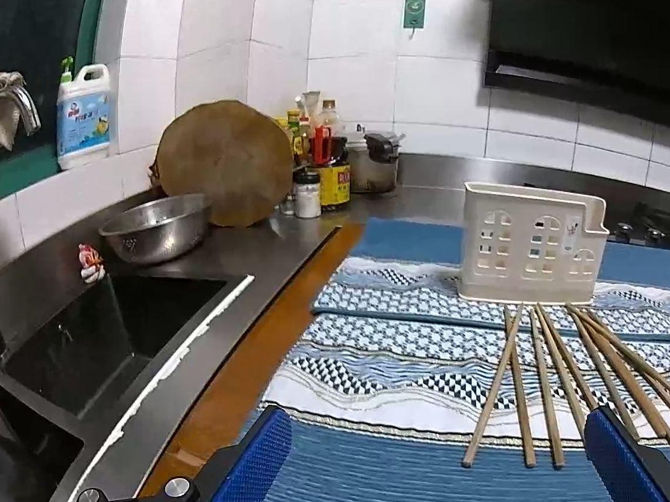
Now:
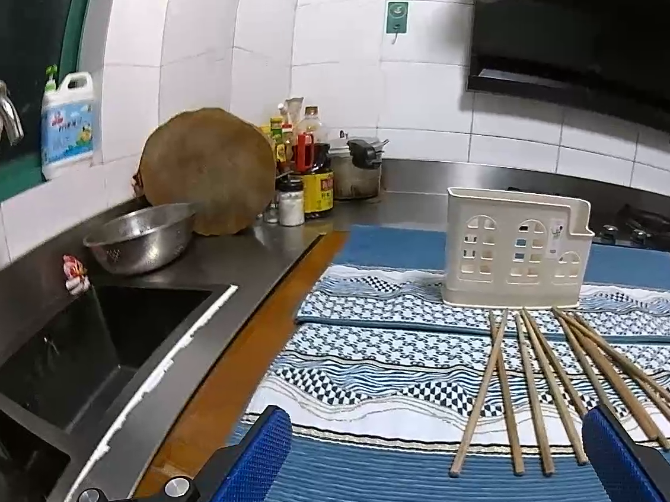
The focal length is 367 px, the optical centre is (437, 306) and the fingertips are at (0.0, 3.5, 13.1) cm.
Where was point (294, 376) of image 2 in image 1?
[311, 365]
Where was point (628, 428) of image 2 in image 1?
[638, 425]
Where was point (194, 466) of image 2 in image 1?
[208, 452]
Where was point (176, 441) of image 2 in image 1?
[191, 428]
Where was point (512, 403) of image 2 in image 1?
[525, 396]
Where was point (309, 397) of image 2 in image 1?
[325, 386]
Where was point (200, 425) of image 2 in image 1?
[215, 412]
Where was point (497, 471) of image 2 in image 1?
[508, 462]
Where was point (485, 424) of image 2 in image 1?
[498, 416]
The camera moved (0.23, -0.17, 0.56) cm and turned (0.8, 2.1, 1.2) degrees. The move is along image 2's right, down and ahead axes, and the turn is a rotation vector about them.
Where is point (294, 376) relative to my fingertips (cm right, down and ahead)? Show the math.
In image 1: (311, 365)
Lens distortion: small
Corrected for the turn = (311, 365) rotated by (-0.8, -2.1, -1.2) degrees = (297, 374)
Shift in x = 297 - 294 = 3 px, too small to triangulate
Depth by eye ≈ 33.2 cm
Right of the camera ≈ -13.9 cm
Down from the camera ≈ 6.7 cm
Offset = (right, down, depth) - fingertips = (-13.9, 6.7, 33.2) - (0.0, 3.5, 13.1) = (-13.9, 3.2, 20.1) cm
Would the fingertips close on that exact spot? no
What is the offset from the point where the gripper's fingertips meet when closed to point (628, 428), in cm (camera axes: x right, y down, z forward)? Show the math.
In image 1: (638, 425)
Lens distortion: too large to triangulate
Depth by eye ≈ 29.2 cm
Right of the camera ≈ 17.6 cm
Down from the camera ≈ 11.3 cm
Offset = (right, down, depth) - fingertips = (17.6, 11.3, 29.2) - (0.0, 3.5, 13.1) = (17.6, 7.8, 16.1) cm
Would the fingertips close on that exact spot? no
